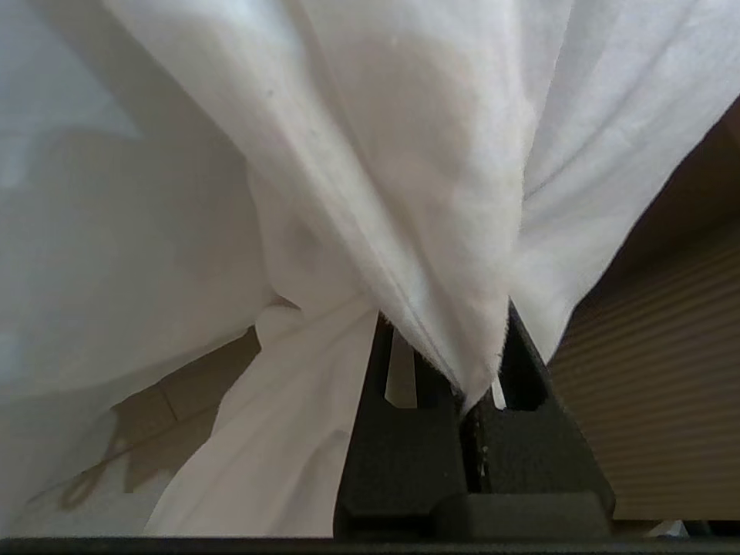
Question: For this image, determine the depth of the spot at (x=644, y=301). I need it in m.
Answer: 0.460 metres

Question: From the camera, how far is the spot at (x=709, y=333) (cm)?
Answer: 41.3 centimetres

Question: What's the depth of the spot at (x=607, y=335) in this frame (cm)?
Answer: 50.1 centimetres

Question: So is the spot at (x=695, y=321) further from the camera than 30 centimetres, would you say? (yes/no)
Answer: Yes

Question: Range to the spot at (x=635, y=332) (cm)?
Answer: 47.3 centimetres

